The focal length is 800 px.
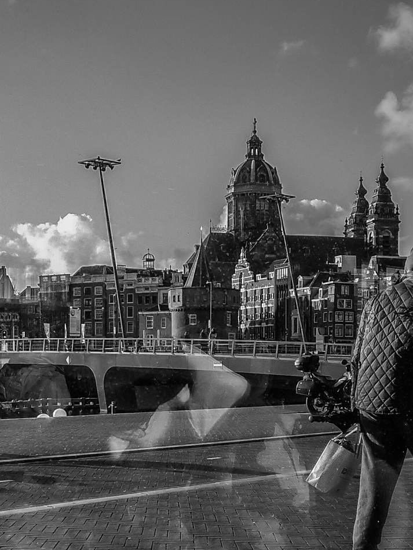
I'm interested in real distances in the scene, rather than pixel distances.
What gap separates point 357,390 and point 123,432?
354 inches

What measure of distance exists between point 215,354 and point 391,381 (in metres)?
40.0

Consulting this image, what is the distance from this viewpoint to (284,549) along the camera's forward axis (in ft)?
16.5

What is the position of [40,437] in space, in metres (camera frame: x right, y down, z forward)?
(-2.53, 2.49, 11.95)

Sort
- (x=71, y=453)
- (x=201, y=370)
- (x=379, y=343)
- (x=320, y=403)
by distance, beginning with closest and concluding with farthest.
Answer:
(x=379, y=343) → (x=320, y=403) → (x=71, y=453) → (x=201, y=370)

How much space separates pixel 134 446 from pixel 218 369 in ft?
110

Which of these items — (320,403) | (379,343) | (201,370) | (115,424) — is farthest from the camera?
(201,370)

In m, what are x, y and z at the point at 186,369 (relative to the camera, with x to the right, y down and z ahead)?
(-1.17, 5.42, 45.53)

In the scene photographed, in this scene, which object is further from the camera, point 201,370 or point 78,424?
point 201,370

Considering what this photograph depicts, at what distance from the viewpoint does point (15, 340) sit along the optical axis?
58.3 metres

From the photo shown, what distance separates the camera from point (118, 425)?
14.0 metres

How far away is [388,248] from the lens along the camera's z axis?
14.0 metres

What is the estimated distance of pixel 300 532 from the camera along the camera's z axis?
18.2 ft

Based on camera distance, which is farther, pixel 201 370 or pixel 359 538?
pixel 201 370

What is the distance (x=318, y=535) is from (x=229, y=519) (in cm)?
80

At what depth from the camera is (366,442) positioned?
14.7 ft

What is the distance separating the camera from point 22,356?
53.8 meters

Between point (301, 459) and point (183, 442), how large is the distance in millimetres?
2144

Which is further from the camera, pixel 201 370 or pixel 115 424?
pixel 201 370

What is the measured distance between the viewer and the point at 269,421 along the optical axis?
14.2m

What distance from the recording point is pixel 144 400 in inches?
1977

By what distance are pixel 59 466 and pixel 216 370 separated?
3538 centimetres

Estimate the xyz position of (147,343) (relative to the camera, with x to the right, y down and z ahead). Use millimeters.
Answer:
(-3860, 4506, 51840)
